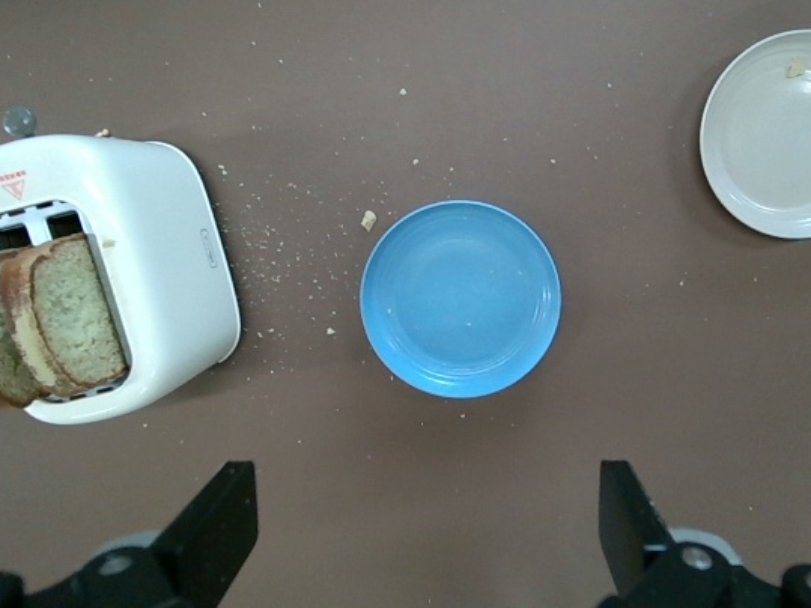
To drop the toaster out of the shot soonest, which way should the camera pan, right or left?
right
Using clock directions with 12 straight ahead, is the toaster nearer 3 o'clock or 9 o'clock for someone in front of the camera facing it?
3 o'clock
